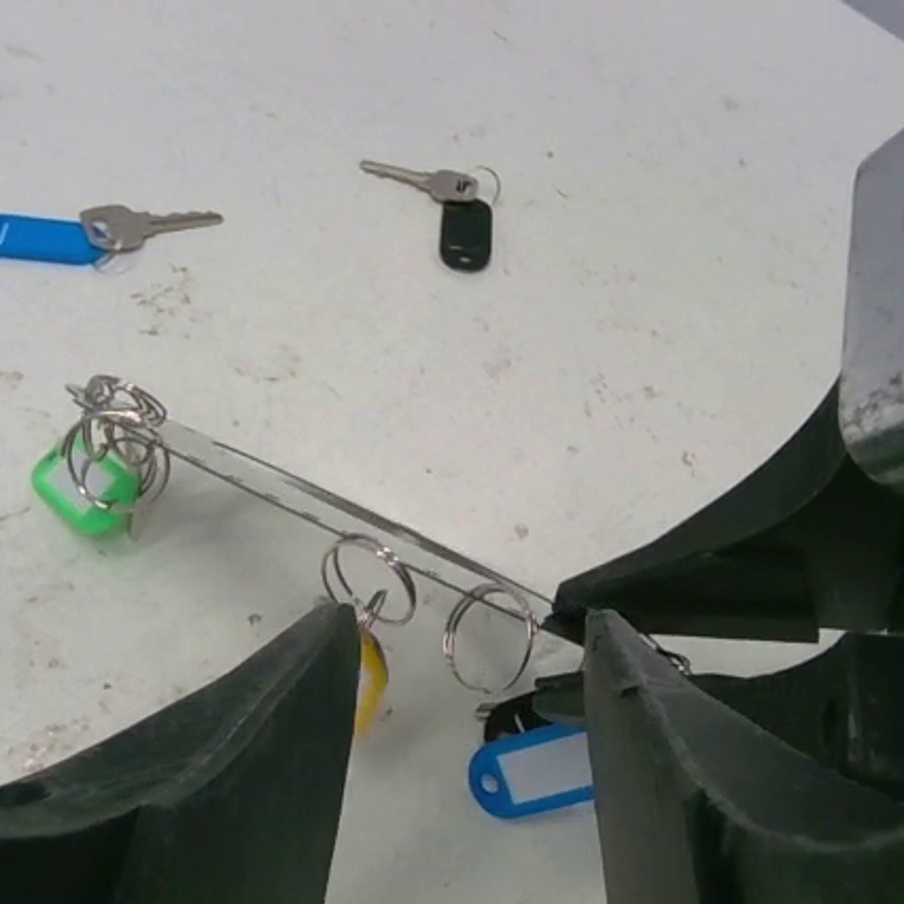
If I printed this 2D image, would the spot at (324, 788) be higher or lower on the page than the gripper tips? In the 2D image, the spot at (324, 788) appears lower than the gripper tips.
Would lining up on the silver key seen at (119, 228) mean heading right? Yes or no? no
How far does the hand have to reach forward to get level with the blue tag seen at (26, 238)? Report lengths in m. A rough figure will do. Measured along the approach axis, the fingertips are short of the blue tag seen at (26, 238) by 0.21 metres.
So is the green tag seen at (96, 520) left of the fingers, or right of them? Relative to my fingers, the green tag seen at (96, 520) is on my left.
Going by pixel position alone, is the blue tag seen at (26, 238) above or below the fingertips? The blue tag seen at (26, 238) appears above the fingertips in the picture.
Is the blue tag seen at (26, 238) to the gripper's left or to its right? In the photo, the blue tag seen at (26, 238) is found to the left of the gripper.
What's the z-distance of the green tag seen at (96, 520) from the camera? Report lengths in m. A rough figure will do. The green tag seen at (96, 520) lies at roughly 0.28 metres from the camera.
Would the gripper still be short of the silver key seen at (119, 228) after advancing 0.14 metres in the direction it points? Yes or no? yes
